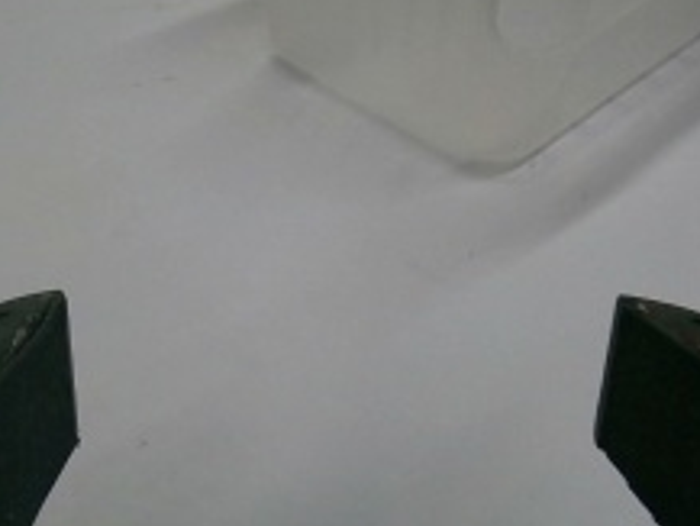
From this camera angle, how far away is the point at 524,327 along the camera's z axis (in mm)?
211

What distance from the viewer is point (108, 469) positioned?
0.17 metres

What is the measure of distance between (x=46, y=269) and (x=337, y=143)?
0.12 m

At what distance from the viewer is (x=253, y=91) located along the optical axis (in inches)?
11.51

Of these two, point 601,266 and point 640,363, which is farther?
point 601,266

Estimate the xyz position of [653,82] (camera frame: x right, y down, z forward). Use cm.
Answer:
(12.3, -7.4, 30.8)

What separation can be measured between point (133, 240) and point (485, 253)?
0.378 feet

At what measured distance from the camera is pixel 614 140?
278 millimetres

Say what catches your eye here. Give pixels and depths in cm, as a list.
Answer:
- tray (520, 17): 24.0 cm

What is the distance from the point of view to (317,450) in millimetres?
178

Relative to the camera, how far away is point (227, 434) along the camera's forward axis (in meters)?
0.18

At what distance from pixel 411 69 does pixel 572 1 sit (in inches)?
2.08

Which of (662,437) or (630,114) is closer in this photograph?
(662,437)

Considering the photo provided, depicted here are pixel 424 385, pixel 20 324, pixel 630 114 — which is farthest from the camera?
pixel 630 114

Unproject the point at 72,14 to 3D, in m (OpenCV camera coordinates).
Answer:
(-0.137, -0.123, 0.336)

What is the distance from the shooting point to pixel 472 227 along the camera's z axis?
24.0 centimetres

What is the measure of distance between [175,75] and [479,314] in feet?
0.56

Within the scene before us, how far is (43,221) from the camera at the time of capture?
0.23m
